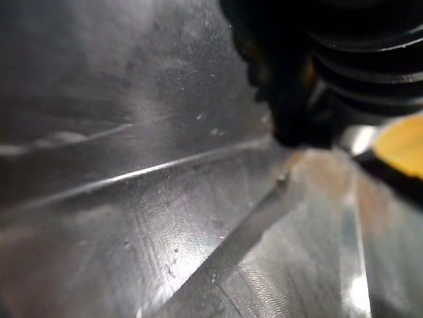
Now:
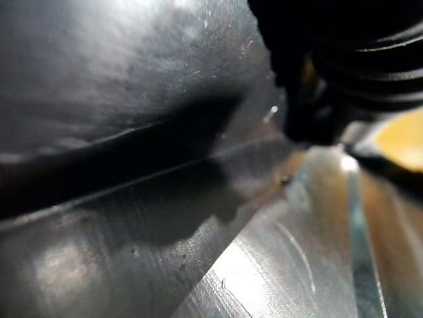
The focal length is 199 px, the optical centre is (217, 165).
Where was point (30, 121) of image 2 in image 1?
on the gripper
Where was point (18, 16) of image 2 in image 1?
on the gripper
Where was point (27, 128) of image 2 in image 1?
on the gripper
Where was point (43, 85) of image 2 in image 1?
on the gripper
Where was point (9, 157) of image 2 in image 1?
on the gripper
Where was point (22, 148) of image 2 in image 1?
on the gripper
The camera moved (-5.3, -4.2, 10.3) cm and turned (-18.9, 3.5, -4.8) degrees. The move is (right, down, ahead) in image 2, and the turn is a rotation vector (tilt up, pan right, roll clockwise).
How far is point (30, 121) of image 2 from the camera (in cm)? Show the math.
Same point in image 1: it moves with the camera, so can't triangulate
Depth ≈ 4.3 cm
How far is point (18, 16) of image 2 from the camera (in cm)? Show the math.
Same point in image 1: it moves with the camera, so can't triangulate
Depth ≈ 3.4 cm
